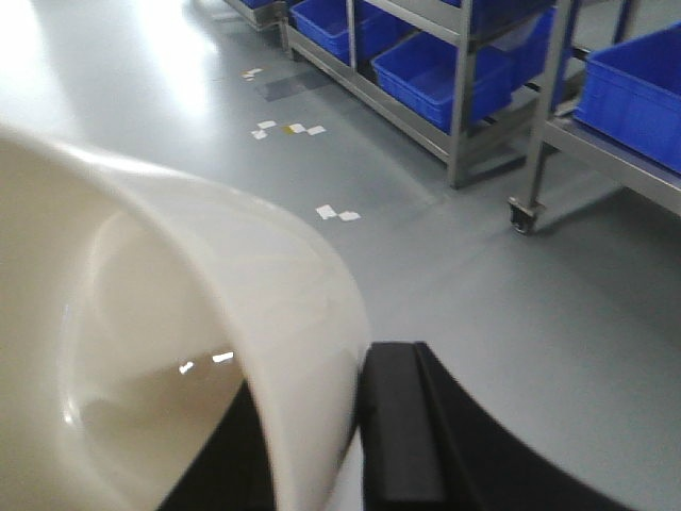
Which of pixel 182,461 or pixel 555,82 is the shorter distance from the camera?
Pixel 182,461.

Need depth of pixel 520,335 from the camera. Answer in cm. Round it. Write numbers in words.
One hundred thirty-one centimetres.

Tell me how far into the scene pixel 608,298 sits, measured from the camera. Answer in cm. Round it. Write numbers in words.
One hundred thirty-eight centimetres.

